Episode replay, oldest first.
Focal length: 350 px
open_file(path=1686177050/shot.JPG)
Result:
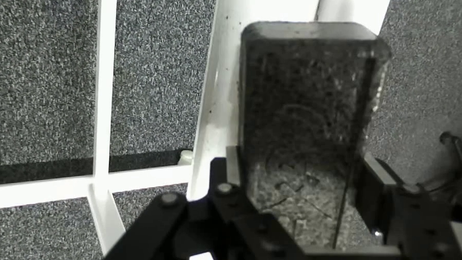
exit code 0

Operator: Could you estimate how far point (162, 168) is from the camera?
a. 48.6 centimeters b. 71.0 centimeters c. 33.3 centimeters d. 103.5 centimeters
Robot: d. 103.5 centimeters
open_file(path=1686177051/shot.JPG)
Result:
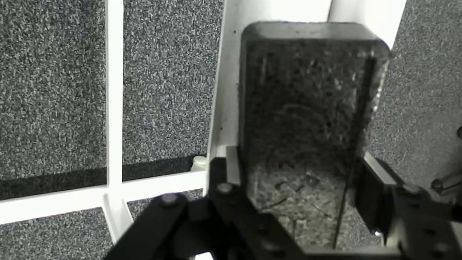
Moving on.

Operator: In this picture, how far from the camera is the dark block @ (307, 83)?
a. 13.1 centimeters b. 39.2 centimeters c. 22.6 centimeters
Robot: a. 13.1 centimeters
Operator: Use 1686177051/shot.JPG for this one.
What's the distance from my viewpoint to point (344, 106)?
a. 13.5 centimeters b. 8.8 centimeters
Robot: a. 13.5 centimeters
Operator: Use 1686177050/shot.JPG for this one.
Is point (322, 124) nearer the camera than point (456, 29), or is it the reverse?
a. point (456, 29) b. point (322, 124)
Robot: b. point (322, 124)
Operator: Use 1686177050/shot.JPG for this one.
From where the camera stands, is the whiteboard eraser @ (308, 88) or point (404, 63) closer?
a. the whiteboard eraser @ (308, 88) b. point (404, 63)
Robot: a. the whiteboard eraser @ (308, 88)
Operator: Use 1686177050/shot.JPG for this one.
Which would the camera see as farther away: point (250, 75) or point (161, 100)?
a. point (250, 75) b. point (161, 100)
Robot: b. point (161, 100)
